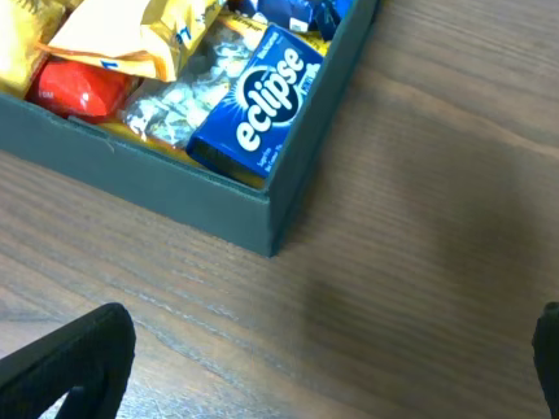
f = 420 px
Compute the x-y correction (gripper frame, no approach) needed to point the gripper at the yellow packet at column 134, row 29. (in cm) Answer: Left by 8.0 cm, then up by 5.8 cm.
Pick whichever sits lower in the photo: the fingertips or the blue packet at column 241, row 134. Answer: The fingertips.
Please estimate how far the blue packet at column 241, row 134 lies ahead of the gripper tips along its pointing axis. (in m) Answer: 0.093 m.
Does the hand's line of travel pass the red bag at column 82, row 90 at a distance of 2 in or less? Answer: No.
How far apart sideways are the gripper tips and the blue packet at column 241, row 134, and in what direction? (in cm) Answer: Left by 3.6 cm.
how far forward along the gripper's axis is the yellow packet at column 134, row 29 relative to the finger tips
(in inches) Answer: 4.3 in.
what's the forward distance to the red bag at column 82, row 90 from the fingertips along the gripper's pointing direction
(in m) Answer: 0.113 m.
